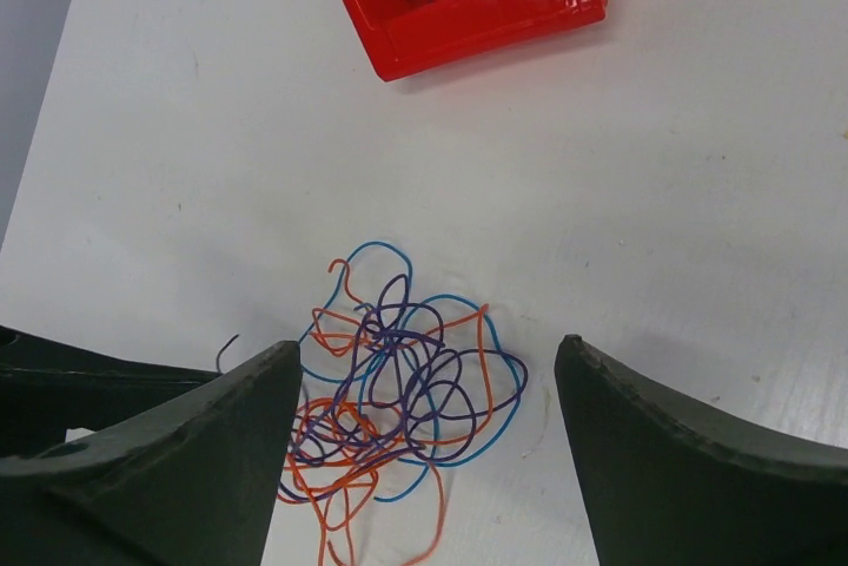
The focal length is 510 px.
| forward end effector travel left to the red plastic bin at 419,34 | 17.8 cm |
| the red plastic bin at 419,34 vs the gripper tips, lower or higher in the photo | higher |
